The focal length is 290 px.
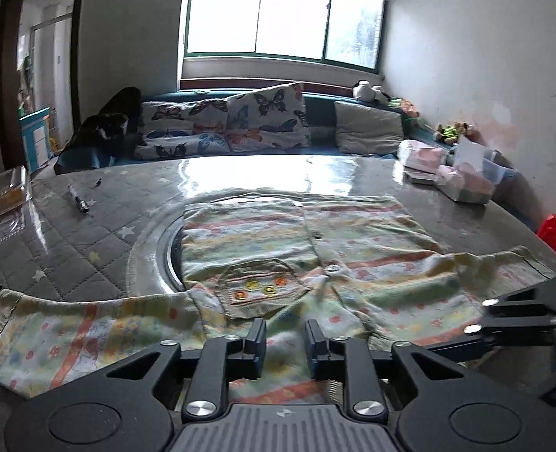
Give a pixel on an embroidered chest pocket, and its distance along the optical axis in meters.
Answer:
(262, 290), 0.265 meters

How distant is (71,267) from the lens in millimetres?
265

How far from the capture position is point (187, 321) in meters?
0.215

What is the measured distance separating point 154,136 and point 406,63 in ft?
8.045

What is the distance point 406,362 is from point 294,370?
0.418 ft

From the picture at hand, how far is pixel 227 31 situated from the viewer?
2322 mm

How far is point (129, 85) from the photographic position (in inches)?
67.05

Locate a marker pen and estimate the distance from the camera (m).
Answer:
(78, 201), 0.386 m

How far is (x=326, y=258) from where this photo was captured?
31.4 cm

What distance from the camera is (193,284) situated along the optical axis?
0.843 ft

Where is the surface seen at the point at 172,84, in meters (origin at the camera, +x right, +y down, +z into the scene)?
(-0.770, -1.056, 1.830)

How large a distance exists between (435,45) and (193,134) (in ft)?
7.354

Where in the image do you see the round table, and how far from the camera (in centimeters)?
[90,232], 32.9 centimeters

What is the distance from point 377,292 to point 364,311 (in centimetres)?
4.1

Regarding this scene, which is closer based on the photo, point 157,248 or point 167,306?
point 167,306

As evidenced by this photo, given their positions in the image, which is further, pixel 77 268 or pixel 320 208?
pixel 320 208

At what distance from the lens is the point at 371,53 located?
2.737 metres

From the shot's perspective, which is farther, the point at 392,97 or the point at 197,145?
the point at 392,97

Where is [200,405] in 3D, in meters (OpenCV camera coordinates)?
(-0.019, 0.042, 0.057)

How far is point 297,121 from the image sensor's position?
6.370 feet
